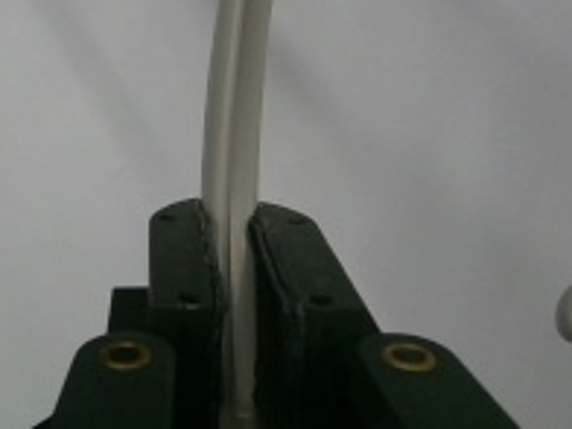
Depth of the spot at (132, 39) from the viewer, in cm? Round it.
22 centimeters

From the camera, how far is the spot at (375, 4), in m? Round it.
0.22 meters

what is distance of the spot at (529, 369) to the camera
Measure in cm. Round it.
17 centimeters

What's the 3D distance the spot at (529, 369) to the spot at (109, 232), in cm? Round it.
12 centimeters

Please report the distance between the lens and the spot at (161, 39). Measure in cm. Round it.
22 centimeters

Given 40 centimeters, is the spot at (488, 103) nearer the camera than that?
Yes

